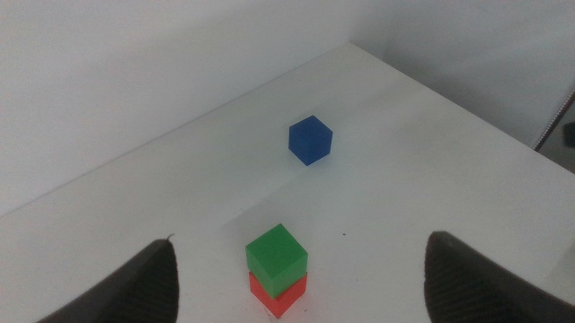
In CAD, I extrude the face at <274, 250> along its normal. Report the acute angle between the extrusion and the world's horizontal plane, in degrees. 85°.
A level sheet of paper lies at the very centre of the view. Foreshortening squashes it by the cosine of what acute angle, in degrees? 40°.
